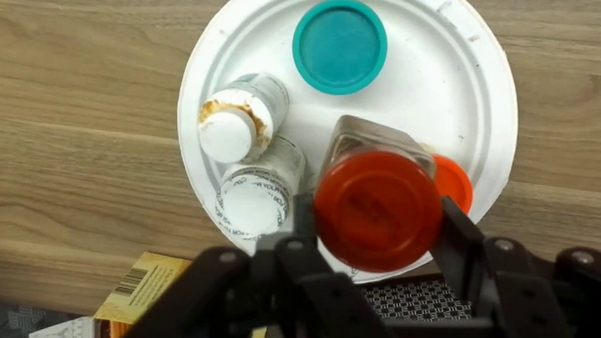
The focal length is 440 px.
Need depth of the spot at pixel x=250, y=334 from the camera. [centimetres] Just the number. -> 12.2
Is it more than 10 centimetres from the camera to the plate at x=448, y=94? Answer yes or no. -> Yes.
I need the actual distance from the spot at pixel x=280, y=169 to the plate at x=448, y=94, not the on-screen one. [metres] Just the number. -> 0.125
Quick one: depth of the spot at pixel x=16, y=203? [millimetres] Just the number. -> 352
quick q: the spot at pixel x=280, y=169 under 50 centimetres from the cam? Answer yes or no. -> Yes.
